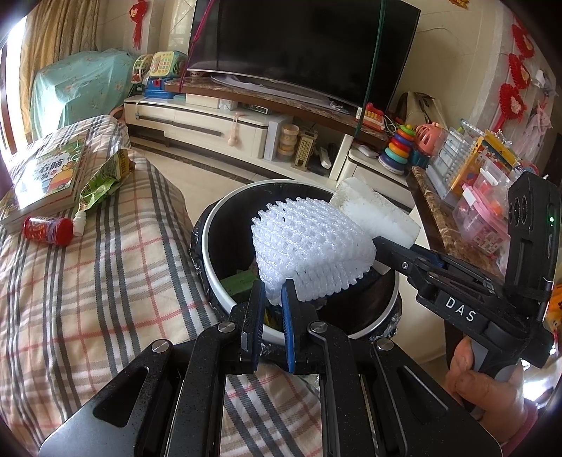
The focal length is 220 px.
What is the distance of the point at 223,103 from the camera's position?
100.9cm

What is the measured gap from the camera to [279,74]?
3.095 feet

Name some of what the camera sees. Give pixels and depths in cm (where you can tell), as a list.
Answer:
- white foam net [309,242]
- black-lined trash bin [211,253]: 18.2 cm

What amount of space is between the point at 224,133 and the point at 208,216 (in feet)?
3.313

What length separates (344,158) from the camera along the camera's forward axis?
99.3 cm

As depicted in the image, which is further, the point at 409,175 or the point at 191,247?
the point at 409,175

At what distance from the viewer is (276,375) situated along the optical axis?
0.140 meters

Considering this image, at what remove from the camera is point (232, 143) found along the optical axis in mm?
1074

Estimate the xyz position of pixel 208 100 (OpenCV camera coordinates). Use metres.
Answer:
(-0.344, -0.724, 1.010)

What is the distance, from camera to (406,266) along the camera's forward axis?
5.13 inches

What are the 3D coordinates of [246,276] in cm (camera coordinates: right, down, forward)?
(-2.9, 5.6, 26.3)

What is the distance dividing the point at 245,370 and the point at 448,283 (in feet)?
0.368

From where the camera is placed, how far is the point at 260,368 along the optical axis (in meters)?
0.140

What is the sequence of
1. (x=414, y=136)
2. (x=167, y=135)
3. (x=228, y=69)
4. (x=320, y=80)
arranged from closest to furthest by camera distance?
1. (x=414, y=136)
2. (x=320, y=80)
3. (x=228, y=69)
4. (x=167, y=135)

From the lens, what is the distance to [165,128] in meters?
1.160

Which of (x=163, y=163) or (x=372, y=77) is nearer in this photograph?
(x=372, y=77)

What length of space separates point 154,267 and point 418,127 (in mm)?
1138

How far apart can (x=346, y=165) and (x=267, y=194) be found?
812 millimetres
